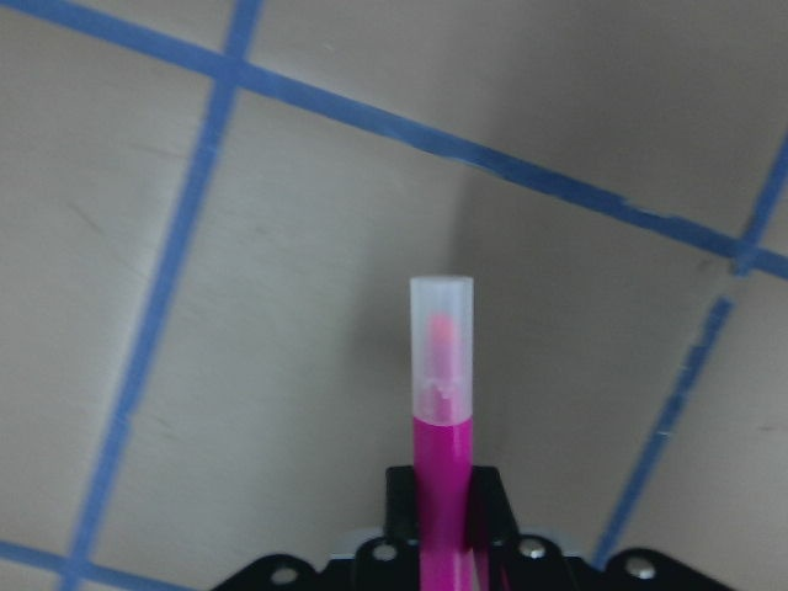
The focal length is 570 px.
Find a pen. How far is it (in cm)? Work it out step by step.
Position in the image: (441, 301)
Endpoints: (414, 433), (470, 433)
Span in pixels = 470 − 414 = 56 px
Real span ≈ 1.4 cm
Distance = focal length × real span / span in pixels = 570 × 1.4 / 56 = 14.2 cm
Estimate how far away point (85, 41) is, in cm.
22.2
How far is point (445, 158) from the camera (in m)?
0.242
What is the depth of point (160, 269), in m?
0.243
